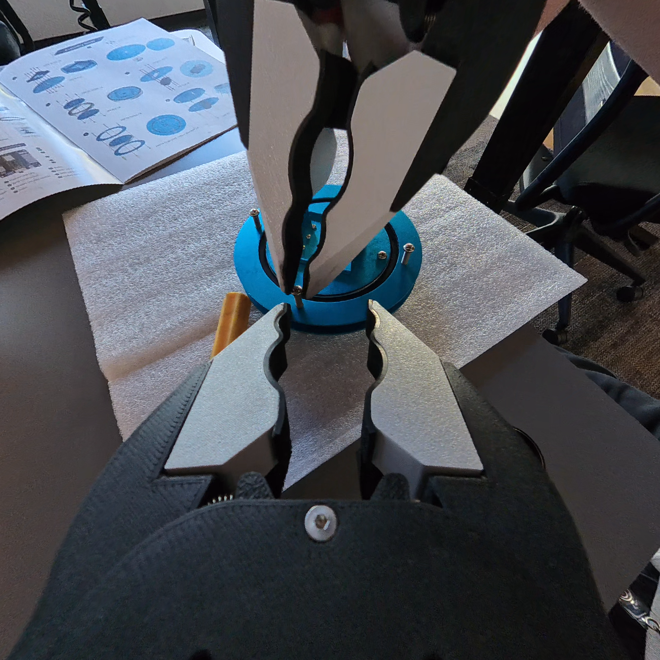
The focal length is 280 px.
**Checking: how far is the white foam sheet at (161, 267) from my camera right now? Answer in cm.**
20.3 cm.

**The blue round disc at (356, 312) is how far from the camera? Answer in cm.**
15.5 cm.

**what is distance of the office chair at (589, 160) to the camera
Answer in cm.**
69.9 cm.

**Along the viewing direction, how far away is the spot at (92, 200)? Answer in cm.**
24.1 cm.

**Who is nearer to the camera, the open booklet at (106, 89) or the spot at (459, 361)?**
The spot at (459, 361).

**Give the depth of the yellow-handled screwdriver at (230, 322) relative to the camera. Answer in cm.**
16.3 cm.

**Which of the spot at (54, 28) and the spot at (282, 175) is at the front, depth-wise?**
The spot at (282, 175).

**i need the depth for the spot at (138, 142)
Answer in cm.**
27.9 cm.

